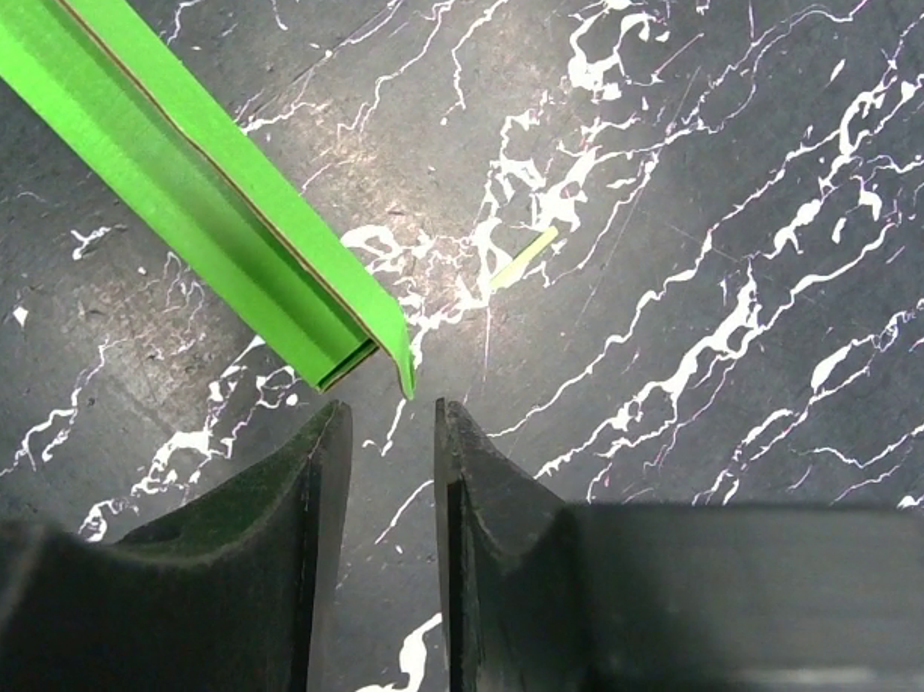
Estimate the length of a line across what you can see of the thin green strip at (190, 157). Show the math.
Actual size ≈ 3.2 cm
Edges: (136, 211), (230, 119)
Size in pixels = √((230 - 136)² + (211 - 119)²) = 132 px
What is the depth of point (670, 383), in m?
0.29
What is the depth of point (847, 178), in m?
0.29
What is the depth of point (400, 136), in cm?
24.2
